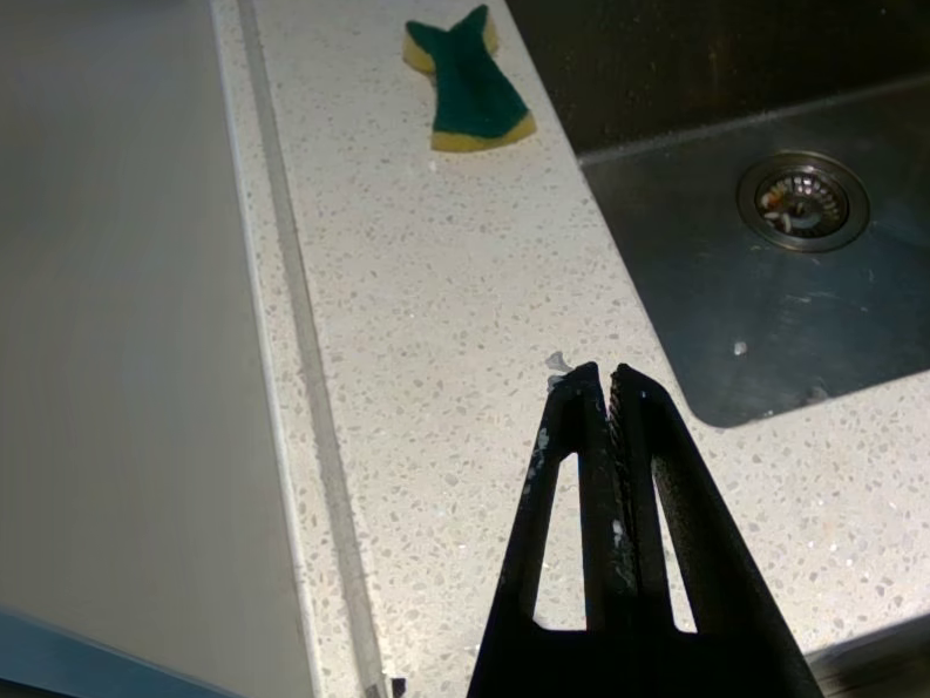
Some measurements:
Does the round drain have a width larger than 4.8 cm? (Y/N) Y
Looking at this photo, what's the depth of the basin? Approximately 69.0 cm
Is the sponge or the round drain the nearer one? The sponge
